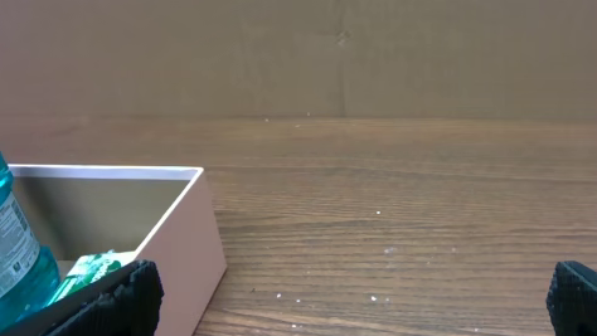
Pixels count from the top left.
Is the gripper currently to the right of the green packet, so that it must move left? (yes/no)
Yes

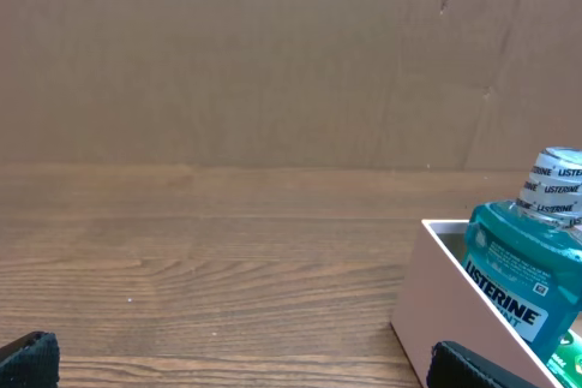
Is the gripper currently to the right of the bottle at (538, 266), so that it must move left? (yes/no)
No

